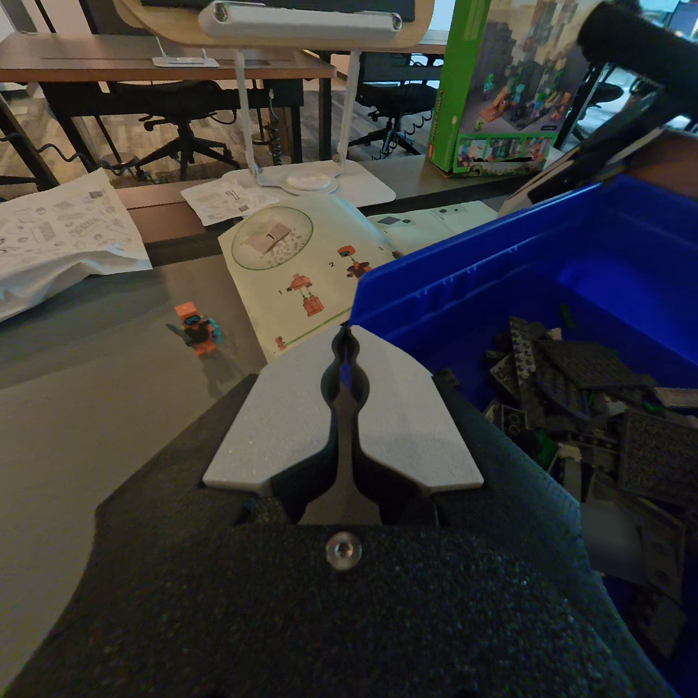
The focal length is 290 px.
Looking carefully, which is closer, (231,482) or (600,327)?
(231,482)

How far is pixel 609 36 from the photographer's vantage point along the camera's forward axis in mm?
221

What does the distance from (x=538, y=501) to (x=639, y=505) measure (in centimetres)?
16.8

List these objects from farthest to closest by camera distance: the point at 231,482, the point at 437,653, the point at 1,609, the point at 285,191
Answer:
the point at 285,191 > the point at 1,609 > the point at 231,482 > the point at 437,653

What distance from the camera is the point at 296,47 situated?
30.5 cm

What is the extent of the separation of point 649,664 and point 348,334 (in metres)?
0.10

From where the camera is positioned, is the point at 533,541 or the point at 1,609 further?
the point at 1,609

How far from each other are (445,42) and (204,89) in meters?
1.26

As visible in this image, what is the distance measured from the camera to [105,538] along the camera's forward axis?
0.175 ft

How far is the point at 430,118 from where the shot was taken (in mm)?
2764

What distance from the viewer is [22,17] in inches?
126.44

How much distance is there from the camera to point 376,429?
76mm

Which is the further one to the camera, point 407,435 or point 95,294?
point 95,294

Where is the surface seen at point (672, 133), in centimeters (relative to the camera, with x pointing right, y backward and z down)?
(25.7, -23.3, -17.1)

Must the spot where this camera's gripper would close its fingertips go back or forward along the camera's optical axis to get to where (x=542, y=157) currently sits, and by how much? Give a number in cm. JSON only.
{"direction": "forward", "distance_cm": 36.8}

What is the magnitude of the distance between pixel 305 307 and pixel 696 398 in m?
0.29

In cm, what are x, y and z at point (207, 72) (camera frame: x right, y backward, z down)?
(-53.8, -111.2, -104.9)

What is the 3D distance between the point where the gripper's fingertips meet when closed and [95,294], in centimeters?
26.8

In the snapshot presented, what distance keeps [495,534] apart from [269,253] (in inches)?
10.84

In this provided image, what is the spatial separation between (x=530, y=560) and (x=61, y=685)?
0.07 metres

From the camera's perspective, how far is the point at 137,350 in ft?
0.77

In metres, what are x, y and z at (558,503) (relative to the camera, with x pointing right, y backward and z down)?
(0.043, -0.061, 0.032)

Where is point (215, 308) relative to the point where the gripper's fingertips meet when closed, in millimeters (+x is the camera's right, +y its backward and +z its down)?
(-121, -125, -28)

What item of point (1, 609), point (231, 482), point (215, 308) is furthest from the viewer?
point (215, 308)

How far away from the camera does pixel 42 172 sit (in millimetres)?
1337

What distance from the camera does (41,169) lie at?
52.24 inches

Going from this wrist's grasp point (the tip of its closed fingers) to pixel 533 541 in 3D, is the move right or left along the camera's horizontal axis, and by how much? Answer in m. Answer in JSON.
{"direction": "right", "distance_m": 0.036}
